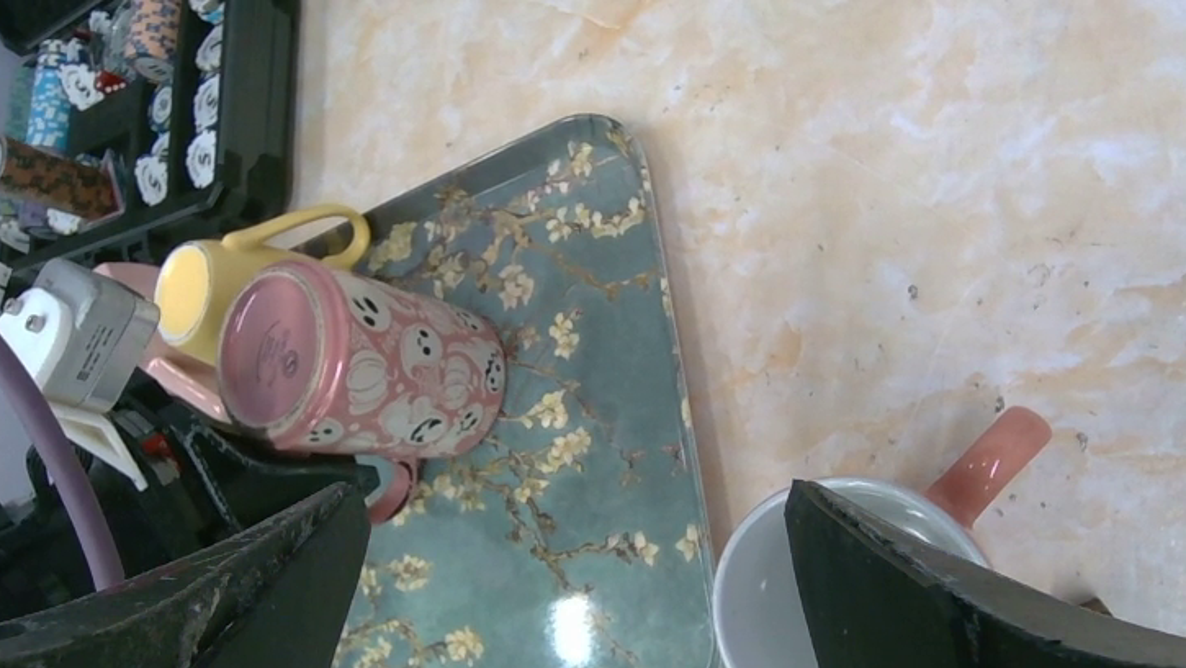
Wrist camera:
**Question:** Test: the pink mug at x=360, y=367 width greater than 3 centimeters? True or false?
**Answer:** true

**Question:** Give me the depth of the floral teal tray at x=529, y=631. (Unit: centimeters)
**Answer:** approximately 36.8 centimeters

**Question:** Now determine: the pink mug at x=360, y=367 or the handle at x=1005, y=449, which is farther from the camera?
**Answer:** the pink mug

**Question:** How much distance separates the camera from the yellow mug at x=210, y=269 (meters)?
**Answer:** approximately 0.363 meters

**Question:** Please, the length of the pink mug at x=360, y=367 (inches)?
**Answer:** approximately 5.4 inches

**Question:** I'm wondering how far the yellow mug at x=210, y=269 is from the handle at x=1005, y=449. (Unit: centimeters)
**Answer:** approximately 36.4 centimeters

